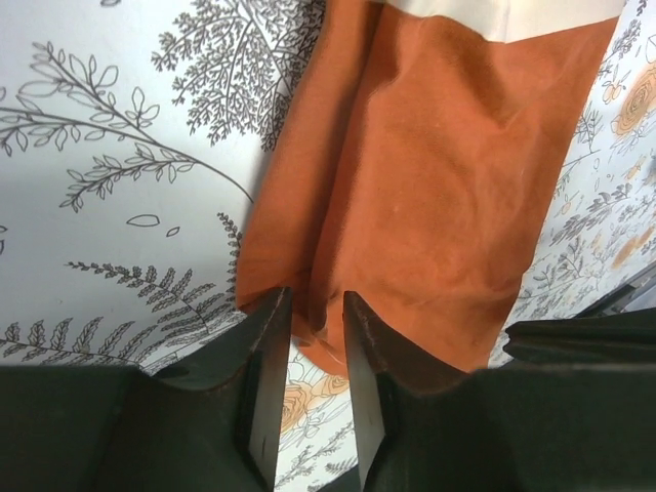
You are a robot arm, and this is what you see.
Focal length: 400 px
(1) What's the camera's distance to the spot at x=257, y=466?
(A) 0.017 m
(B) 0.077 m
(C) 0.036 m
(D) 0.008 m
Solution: B
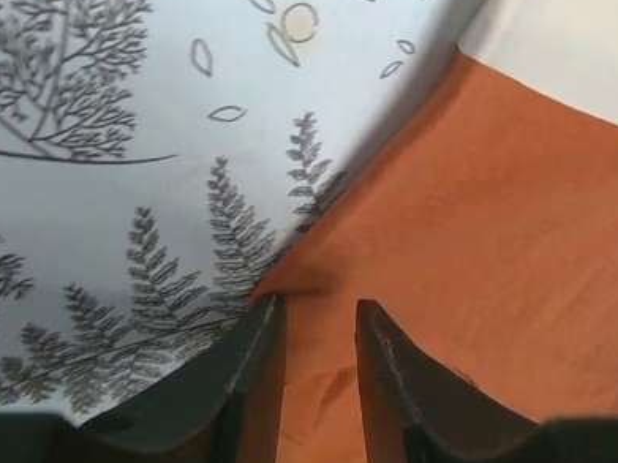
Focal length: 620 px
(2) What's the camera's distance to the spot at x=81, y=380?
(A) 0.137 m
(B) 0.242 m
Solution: A
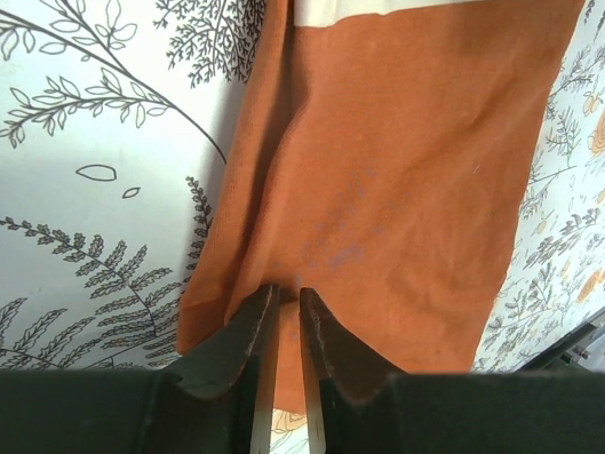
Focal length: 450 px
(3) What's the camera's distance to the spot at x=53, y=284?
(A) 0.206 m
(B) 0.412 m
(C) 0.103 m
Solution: C
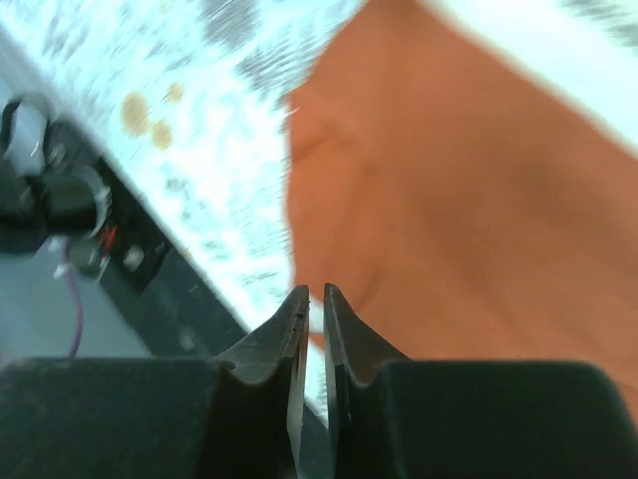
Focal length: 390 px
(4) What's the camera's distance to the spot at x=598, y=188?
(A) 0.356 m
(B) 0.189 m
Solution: B
